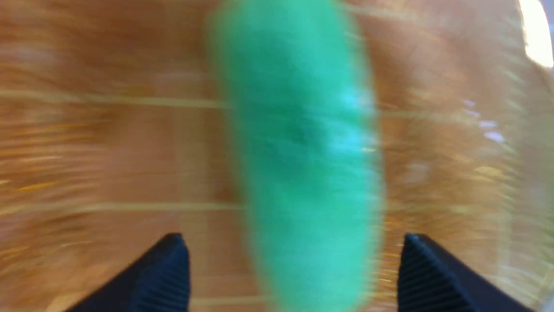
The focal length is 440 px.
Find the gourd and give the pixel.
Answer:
[302, 145]

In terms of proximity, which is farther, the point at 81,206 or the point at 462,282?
the point at 81,206

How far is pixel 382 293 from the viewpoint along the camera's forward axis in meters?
0.187

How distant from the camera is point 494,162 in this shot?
0.637 ft

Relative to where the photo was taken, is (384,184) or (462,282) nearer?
(462,282)

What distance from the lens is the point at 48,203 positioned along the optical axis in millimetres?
150

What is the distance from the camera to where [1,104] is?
5.50 inches

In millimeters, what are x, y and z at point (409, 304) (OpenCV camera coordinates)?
(33, 37, 108)

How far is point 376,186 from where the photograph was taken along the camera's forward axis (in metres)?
0.179

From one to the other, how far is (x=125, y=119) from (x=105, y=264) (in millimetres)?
53

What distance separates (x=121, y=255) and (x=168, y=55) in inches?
2.90

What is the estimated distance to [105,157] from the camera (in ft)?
0.500

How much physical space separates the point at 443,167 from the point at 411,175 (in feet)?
0.054

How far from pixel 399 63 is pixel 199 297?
119 mm

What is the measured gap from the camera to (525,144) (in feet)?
0.650

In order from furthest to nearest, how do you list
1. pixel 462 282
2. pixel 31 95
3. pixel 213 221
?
pixel 213 221 > pixel 31 95 > pixel 462 282

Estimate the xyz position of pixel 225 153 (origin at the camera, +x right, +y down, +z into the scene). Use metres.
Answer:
(-0.019, -0.001, 0.162)

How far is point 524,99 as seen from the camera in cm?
19.4
